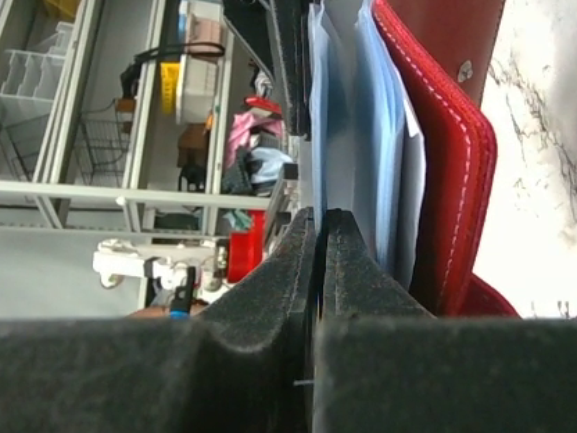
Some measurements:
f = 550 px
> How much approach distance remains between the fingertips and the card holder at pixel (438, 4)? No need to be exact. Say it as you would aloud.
five centimetres
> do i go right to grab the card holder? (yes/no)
yes
